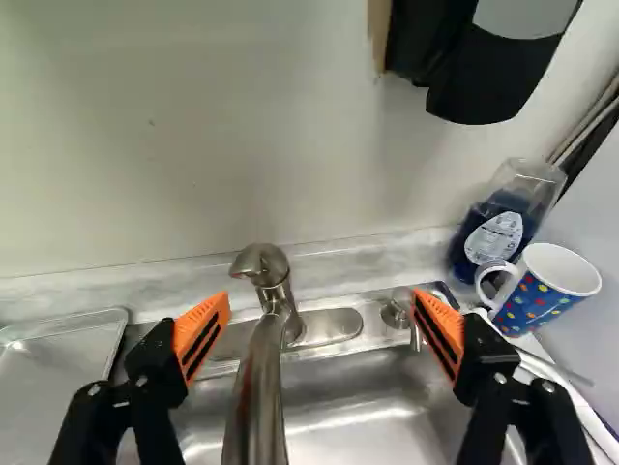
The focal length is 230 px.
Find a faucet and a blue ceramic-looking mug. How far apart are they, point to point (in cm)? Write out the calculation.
Faucet: pixel (254, 438), depth ≈ 13.3 cm
Blue ceramic-looking mug: pixel (551, 278), depth ≈ 29.2 cm
Gap in the image plane ≈ 34.6 cm
Depth gap = 29.2 − 13.3 = 15.9 cm
Straight-line distance = √(gap in the image plane² + depth gap²) = √(34.6² + 15.9²) = 38.1 cm
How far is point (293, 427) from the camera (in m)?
0.444
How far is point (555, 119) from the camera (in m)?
0.307
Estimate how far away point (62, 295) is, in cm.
35.8
